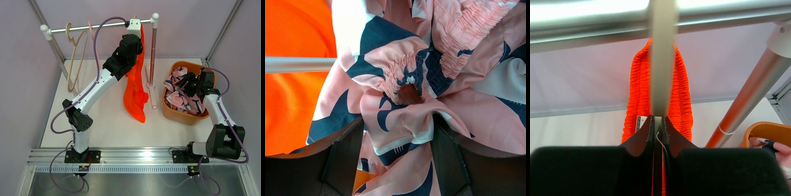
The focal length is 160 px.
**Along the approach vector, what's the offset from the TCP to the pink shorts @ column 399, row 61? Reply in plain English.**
To be level with the pink shorts @ column 399, row 61, the gripper must still advance 0.007 m.

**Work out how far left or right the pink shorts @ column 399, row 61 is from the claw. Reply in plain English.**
For the fingers to line up with the pink shorts @ column 399, row 61, the hand should shift 0.004 m to the right.

